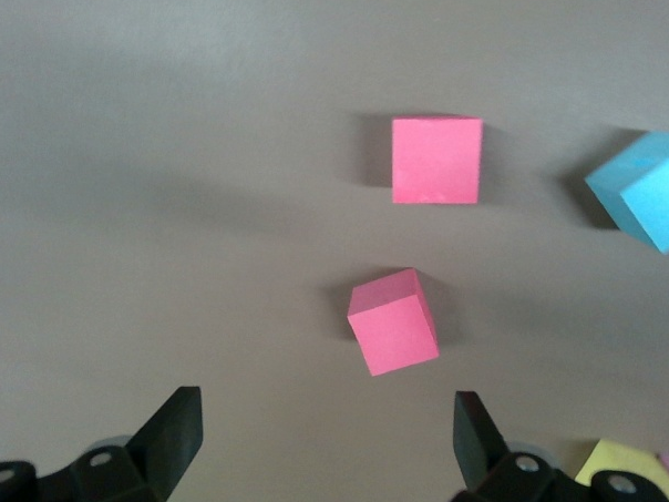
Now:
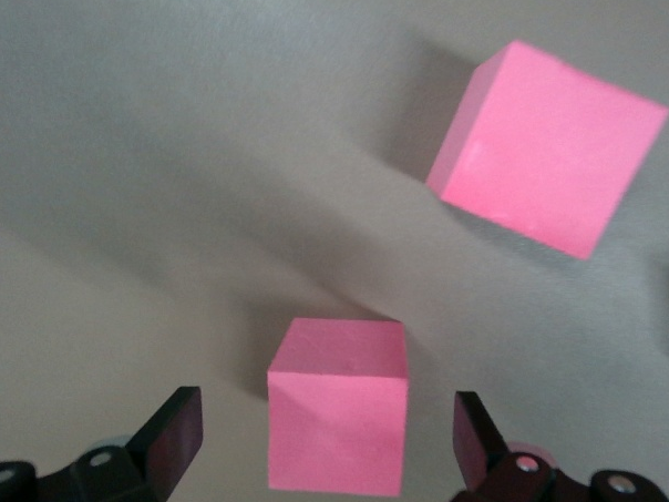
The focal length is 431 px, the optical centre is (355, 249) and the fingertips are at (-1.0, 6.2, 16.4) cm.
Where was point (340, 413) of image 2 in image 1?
[391, 324]
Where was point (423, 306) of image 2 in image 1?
[421, 254]
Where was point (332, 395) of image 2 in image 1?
[383, 316]
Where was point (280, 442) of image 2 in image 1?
[368, 349]
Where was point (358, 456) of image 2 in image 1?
[409, 342]
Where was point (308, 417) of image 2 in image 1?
[376, 332]
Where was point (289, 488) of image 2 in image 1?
[383, 371]
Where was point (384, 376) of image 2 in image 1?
[405, 297]
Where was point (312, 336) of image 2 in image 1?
[365, 292]
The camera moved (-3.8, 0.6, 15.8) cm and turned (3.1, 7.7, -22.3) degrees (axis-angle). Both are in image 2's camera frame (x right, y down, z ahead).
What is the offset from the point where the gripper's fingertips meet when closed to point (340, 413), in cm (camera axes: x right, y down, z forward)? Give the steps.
Match in image 1: (391, 324)
Lens distortion: small
Without the rotation = (391, 324) rotated by (-3.1, -7.7, 22.3) degrees = (298, 345)
Disparity in y = 345 - 413 = -68 px
Pixels from centre = 345 - 249 = 96 px
Depth = (focal length * move down - pixels from centre * move ahead) / disparity = (431 * 0.6 - 96 * 15.8) / (-68) = (258.6 - 1516.8) / (-68) = -1258.2 / (-68) = 18.5 cm
Right of the camera = (x - centre x) * depth / focal length = (340 - 355) * 18.5 / 431 = -0.6 cm
Down from the camera = (y - centre y) * depth / focal length = (413 - 249) * 18.5 / 431 = 7.0 cm
Offset = (right, down, depth) - fingertips = (-0.6, 7.0, 18.5) - (-1.0, 6.2, 16.4) = (0.4, 0.8, 2.1) cm
Would the fingertips close on that exact spot? no
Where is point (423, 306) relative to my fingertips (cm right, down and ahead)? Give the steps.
Match in image 1: (421, 254)
Lens distortion: small
Without the rotation = (421, 254) rotated by (-3.1, -7.7, 22.3) degrees = (353, 290)
Disparity in x = 353 - 423 = -70 px
Pixels from centre = 353 - 355 = -2 px
Depth = (focal length * move right - pixels from centre * move ahead) / disparity = (431 * (-3.8) - (-2) * 15.8) / (-70) = (-1637.8 - (-31.6)) / (-70) = -1606.2 / (-70) = 22.9 cm
Right of the camera = (x - centre x) * depth / focal length = (423 - 355) * 22.9 / 431 = 3.6 cm
Down from the camera = (y - centre y) * depth / focal length = (306 - 249) * 22.9 / 431 = 3.0 cm
Offset = (right, down, depth) - fingertips = (3.6, 3.0, 22.9) - (-1.0, 6.2, 16.4) = (4.6, -3.2, 6.5) cm
Would the fingertips close on that exact spot? no
